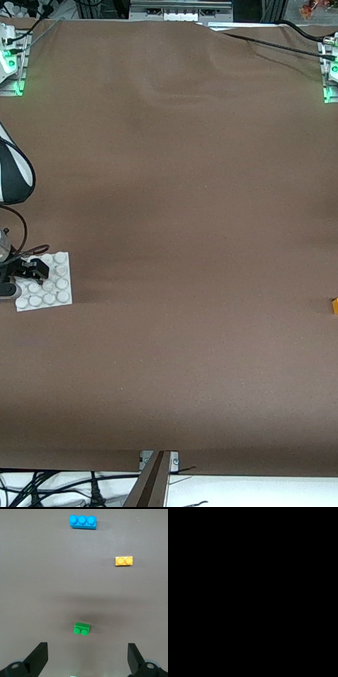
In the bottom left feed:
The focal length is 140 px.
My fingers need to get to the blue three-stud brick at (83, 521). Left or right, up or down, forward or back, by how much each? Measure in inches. Left: 1.5 inches, up: 11.3 inches, forward: 13.0 inches
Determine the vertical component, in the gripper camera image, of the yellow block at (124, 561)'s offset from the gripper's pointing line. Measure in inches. Up: 6.0 inches
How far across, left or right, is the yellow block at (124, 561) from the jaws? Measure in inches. Right: 4.2 inches
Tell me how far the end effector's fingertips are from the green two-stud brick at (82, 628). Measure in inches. Approx. 16.0 inches
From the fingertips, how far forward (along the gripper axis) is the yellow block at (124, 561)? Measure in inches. Approx. 13.5 inches
